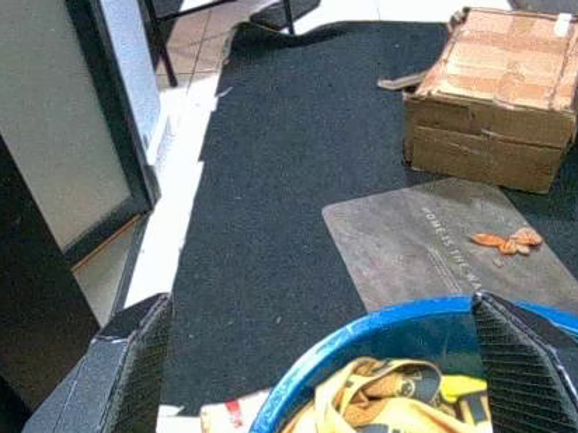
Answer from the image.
Query: depth from camera for the spot at pixel 376,107
Answer in inches.
Result: That's 55.6 inches.
Query: Tell me which of the spot at pixel 145,60 and the spot at pixel 539,367 sits nearer to the lens.
Result: Looks like the spot at pixel 539,367.
Query: Please report the distance between the lens and the spot at pixel 143,412. Answer in inches.
Result: It's roughly 3.5 inches from the lens.
Query: Quick one: depth of the spot at pixel 163,297? Answer in inches.
Result: Roughly 4.3 inches.
Query: Tell me the distance from the camera to the spot at pixel 479,184. Answer in inches.
Result: Somewhere near 47.2 inches.
Query: Let me know the depth of the spot at pixel 286,418. Answer in inches.
Result: Close to 13.2 inches.
